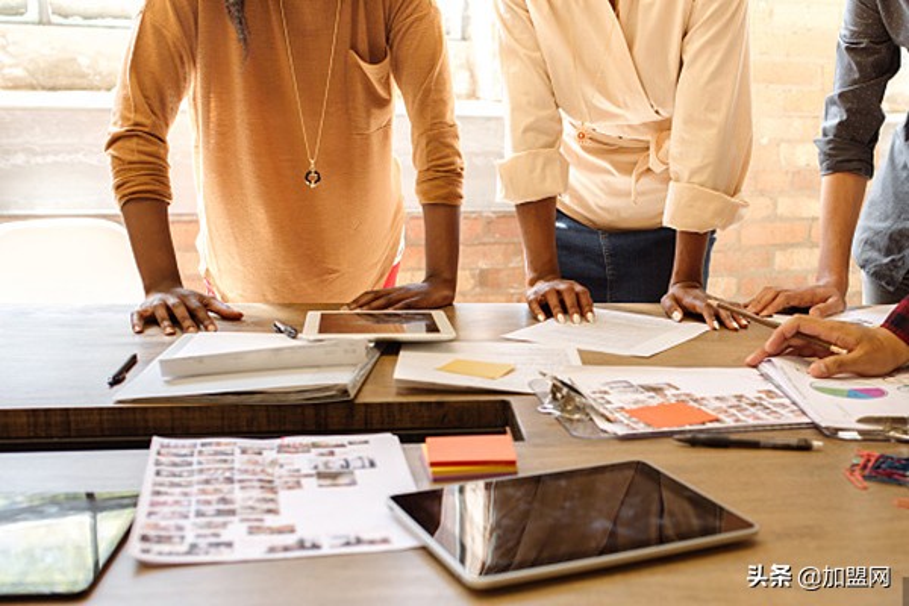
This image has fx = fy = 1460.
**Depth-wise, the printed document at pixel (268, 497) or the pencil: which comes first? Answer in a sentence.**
It's the printed document.

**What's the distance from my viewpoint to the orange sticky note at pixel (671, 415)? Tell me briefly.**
Approximately 4.0 feet.

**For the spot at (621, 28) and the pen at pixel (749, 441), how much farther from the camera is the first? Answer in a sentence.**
Depth difference is 2.1 feet.

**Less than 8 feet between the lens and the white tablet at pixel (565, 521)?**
Yes.

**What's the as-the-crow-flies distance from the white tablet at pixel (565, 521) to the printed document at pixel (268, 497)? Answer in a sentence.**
That's roughly 0.7 feet.

